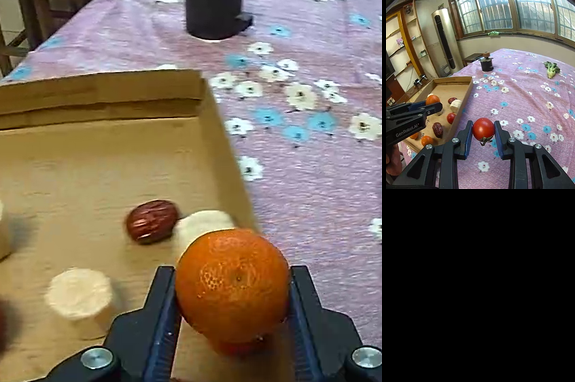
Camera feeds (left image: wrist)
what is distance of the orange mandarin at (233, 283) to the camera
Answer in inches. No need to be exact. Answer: roughly 4 in
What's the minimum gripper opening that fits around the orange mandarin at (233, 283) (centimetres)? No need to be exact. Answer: roughly 3 cm
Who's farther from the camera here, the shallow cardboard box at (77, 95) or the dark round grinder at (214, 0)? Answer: the dark round grinder
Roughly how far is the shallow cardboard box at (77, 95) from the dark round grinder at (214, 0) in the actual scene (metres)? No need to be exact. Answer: roughly 0.16 m
